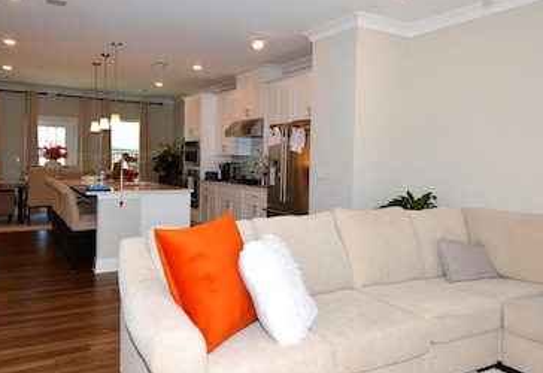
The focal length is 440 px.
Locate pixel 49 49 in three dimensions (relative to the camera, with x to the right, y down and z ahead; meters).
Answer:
(-3.11, -1.92, 5.97)

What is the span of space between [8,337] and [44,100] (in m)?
7.73

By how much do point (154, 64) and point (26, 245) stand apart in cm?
320

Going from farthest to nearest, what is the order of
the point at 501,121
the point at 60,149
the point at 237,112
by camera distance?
the point at 60,149 > the point at 237,112 > the point at 501,121

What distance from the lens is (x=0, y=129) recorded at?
29.9ft

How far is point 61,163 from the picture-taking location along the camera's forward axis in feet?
32.1

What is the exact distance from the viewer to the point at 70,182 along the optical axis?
6513 millimetres

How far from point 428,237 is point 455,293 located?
55cm

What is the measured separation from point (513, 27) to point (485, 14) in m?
0.31

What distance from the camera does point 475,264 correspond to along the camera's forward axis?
3180 mm

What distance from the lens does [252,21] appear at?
173 inches

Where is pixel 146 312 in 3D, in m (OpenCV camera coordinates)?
(-0.53, 0.53, 1.90)

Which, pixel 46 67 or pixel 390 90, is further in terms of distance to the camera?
pixel 46 67

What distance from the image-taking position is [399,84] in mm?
4545

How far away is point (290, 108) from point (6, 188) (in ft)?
19.0

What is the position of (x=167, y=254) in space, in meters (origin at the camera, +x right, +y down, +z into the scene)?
(-0.49, 0.31, 2.09)

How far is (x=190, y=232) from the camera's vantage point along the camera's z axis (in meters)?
2.19

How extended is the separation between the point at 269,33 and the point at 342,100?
121 centimetres

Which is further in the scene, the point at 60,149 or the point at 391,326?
the point at 60,149

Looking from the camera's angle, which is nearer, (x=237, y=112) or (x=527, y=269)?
(x=527, y=269)

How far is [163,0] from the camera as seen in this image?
3.85m

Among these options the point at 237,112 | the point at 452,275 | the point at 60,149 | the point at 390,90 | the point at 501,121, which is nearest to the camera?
the point at 452,275

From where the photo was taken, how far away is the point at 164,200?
17.0ft
